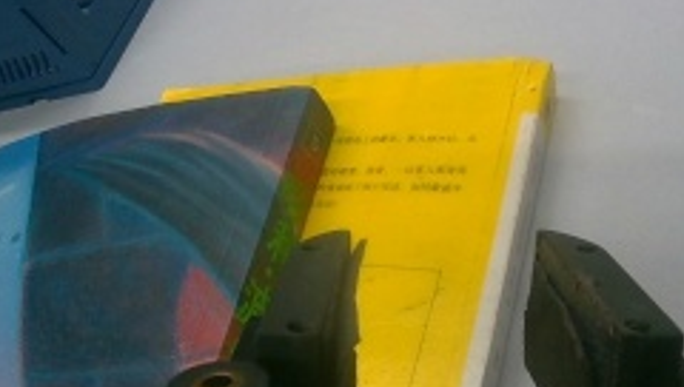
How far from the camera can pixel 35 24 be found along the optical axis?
0.286m

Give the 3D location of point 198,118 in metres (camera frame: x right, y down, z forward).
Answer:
(-0.043, -0.022, 0.191)

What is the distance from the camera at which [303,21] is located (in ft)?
0.876

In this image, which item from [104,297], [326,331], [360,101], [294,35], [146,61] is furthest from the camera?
[146,61]

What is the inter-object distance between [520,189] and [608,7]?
3.32 inches

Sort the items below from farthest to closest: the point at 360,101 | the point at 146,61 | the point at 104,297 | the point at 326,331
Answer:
the point at 146,61, the point at 360,101, the point at 104,297, the point at 326,331

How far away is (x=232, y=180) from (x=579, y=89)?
10.3cm

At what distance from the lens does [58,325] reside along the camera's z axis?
0.162 metres

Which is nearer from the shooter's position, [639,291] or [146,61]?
[639,291]

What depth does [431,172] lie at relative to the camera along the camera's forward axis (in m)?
0.163

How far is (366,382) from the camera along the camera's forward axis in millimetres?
134

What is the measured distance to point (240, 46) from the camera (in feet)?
0.906

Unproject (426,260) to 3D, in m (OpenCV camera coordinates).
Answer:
(0.020, 0.016, 0.147)

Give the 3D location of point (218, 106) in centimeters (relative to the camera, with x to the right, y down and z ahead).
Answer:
(-3.6, -2.6, 19.0)

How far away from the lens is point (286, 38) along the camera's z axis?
0.869ft

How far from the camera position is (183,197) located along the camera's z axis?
17.2 centimetres

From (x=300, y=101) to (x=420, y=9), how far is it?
85 millimetres

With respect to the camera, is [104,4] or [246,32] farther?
[104,4]

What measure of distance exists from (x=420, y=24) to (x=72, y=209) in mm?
134

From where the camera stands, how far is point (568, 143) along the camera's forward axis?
0.170m

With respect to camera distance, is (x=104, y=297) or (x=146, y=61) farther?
(x=146, y=61)

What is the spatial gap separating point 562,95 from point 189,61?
0.173 meters
